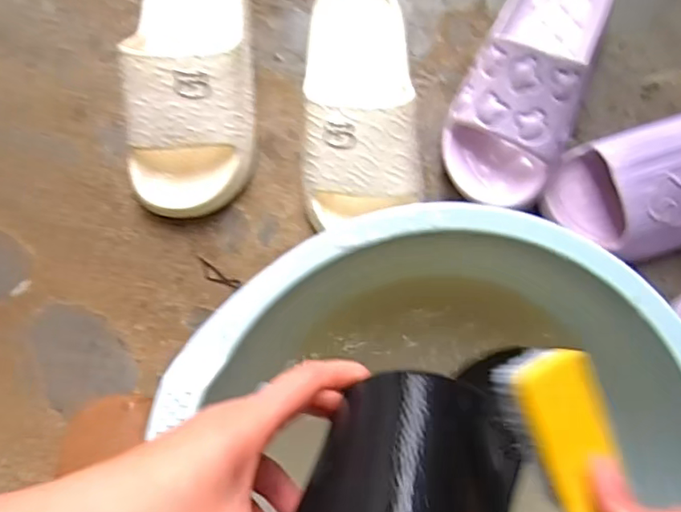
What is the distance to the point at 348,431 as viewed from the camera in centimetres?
26.8

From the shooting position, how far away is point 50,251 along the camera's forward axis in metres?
0.53

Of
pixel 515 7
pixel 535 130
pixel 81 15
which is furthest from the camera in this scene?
pixel 81 15

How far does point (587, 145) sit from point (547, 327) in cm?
17.2

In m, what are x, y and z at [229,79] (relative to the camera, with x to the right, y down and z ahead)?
(-0.092, -0.148, 0.499)

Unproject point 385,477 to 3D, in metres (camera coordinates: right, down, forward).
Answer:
(0.020, 0.096, 0.241)

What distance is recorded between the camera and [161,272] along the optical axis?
0.53m

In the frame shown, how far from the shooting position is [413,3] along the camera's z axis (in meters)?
0.55

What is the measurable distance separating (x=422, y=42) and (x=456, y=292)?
0.811ft

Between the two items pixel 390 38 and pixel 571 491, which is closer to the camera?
pixel 571 491

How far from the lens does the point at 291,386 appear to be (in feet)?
0.88

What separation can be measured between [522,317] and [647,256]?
13.1 cm

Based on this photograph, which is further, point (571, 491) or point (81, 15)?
point (81, 15)

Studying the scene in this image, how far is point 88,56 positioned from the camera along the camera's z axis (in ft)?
1.84

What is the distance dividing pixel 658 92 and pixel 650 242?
16.3 centimetres

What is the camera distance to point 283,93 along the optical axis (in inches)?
21.59

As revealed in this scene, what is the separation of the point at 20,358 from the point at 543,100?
0.49 metres

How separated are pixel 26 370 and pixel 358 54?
403mm

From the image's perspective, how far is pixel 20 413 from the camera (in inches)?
20.40

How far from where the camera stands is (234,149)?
51.0 centimetres

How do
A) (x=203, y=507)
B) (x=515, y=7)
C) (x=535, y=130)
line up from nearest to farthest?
(x=203, y=507) → (x=535, y=130) → (x=515, y=7)

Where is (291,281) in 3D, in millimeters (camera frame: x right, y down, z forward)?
(-31, 17, 370)

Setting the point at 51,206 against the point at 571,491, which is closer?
the point at 571,491
